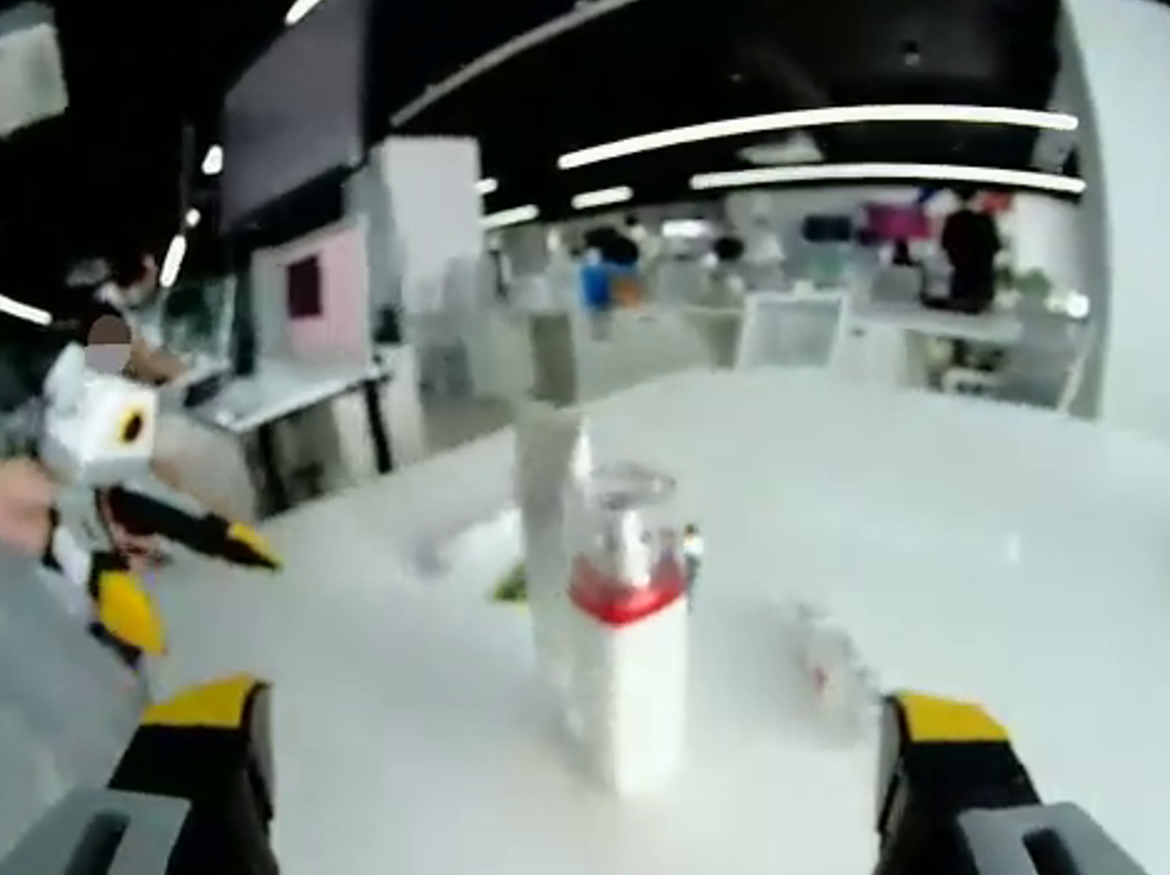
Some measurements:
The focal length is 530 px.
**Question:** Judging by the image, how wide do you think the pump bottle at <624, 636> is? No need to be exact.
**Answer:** approx. 0.05 m

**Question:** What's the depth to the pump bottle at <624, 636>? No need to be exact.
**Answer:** approx. 0.19 m

